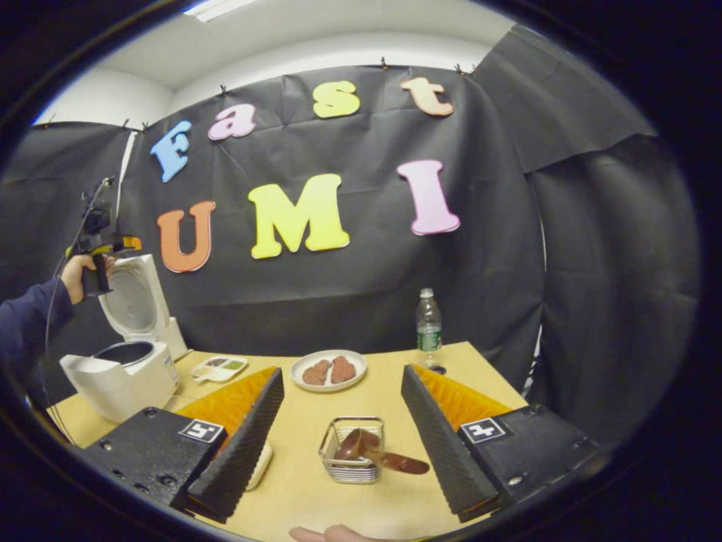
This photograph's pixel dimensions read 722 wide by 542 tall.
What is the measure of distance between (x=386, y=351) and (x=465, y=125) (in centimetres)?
102.4

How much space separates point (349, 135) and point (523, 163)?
0.691 meters

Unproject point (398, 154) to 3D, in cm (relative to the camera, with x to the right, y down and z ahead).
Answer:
(14.6, -47.8, 78.4)

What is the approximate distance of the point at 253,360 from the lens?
0.683 metres

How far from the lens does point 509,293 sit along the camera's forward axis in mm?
768

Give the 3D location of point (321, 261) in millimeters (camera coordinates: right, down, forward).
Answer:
(-130, -35, 797)

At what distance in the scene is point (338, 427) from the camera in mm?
286

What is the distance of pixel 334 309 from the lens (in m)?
0.793

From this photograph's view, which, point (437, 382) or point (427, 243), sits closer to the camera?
point (437, 382)

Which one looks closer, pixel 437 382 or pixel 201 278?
pixel 437 382

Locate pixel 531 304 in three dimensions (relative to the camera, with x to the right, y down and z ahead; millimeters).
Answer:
(664, 140, 761)

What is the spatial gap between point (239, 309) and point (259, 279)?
0.154 meters

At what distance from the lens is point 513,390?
14.87 inches

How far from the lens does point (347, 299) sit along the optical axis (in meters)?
0.789

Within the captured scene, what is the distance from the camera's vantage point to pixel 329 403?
1.473ft

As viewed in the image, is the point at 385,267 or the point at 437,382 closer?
the point at 437,382

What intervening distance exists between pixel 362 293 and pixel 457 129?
80.2 cm

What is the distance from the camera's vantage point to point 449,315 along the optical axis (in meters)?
0.791

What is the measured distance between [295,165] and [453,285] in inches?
29.29

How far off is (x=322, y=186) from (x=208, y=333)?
31.12 inches

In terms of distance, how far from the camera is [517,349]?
2.636 feet
